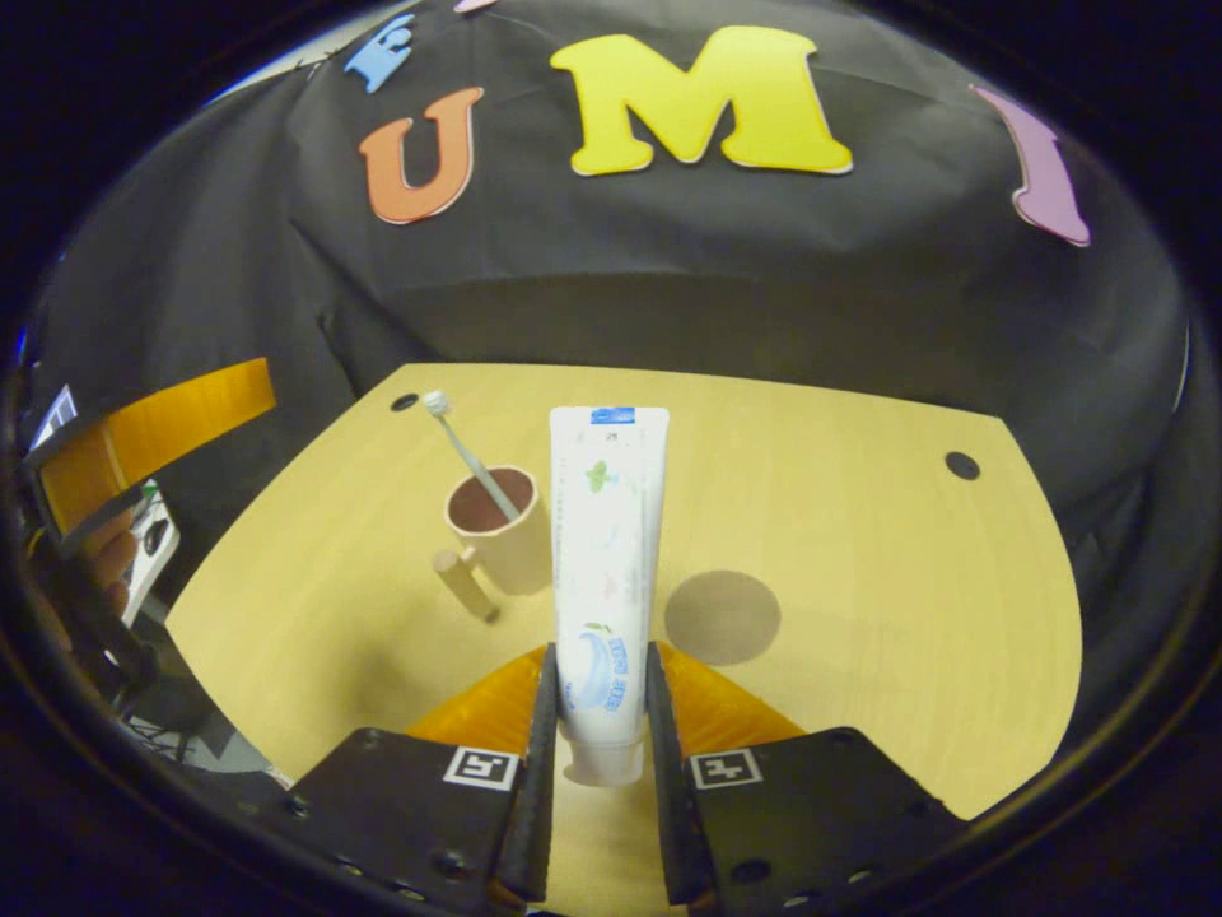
how wide the white toothpaste tube is? Tell me briefly.
Around 2.9 cm, I'd say.
Does the white toothpaste tube or the round dark coaster sit farther from the camera? Tell me briefly.
My answer is the round dark coaster.
need distance the round dark coaster at pixel (723,617) to the white toothpaste tube at pixel (609,535)
Tell me briefly.
That's roughly 25.2 cm.
